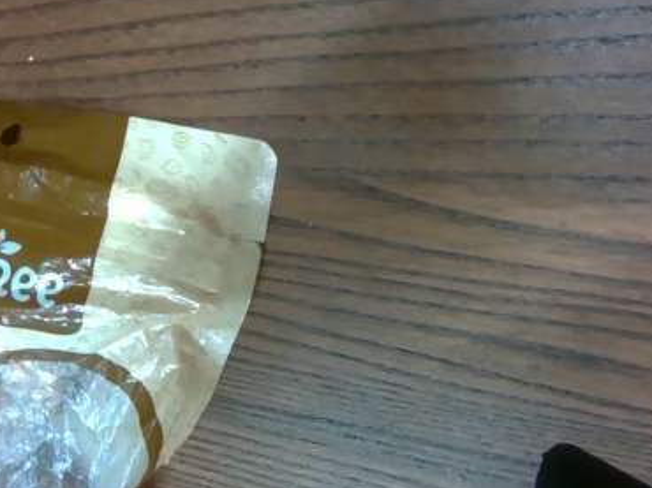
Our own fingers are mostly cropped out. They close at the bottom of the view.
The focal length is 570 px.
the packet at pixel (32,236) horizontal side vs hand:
left
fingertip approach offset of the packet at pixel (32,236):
7.6 centimetres
